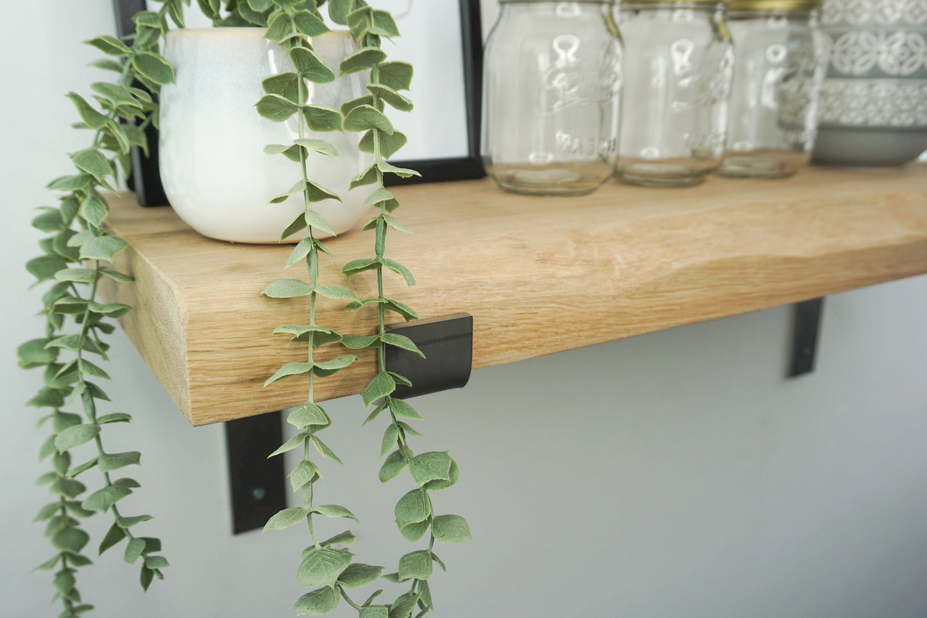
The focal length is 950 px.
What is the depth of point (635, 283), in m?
0.600
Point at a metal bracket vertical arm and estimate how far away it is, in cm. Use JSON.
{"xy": [255, 470], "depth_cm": 78.9}
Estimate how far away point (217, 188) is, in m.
0.517
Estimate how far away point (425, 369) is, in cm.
51.9
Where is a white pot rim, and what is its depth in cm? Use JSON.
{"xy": [241, 31], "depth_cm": 51.2}
